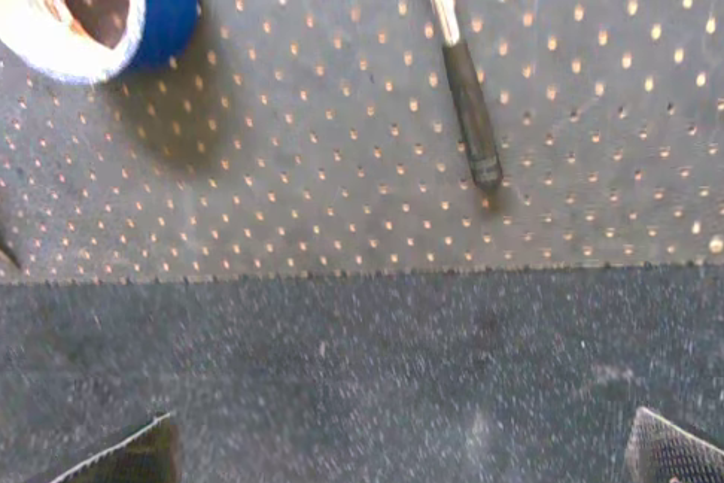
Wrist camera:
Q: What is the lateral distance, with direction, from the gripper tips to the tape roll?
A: left: 210mm
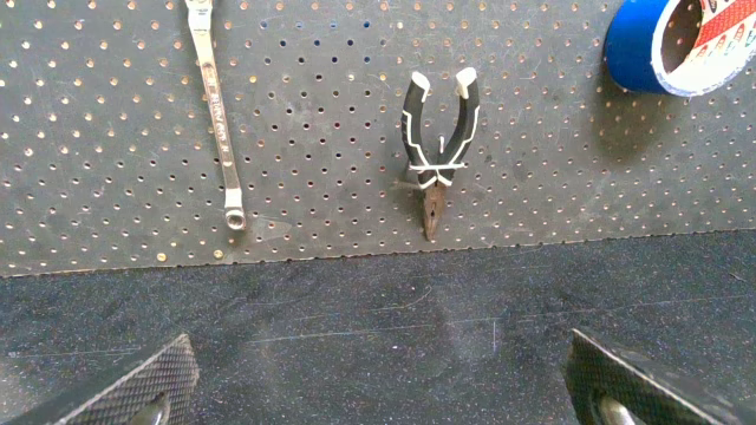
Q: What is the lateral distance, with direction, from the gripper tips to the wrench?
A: left: 127mm
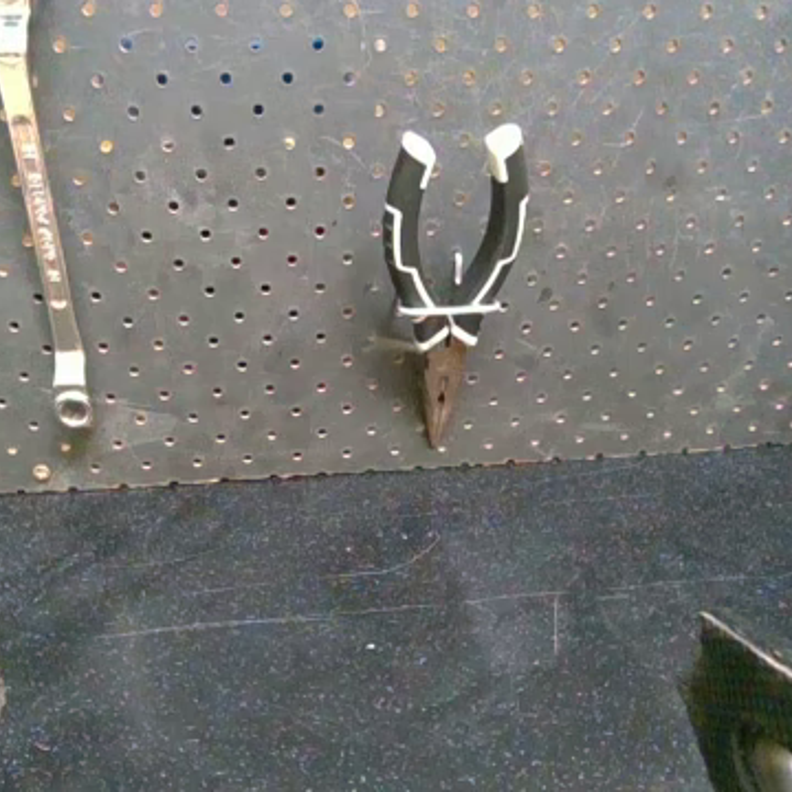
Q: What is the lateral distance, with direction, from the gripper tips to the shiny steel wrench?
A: left: 130mm
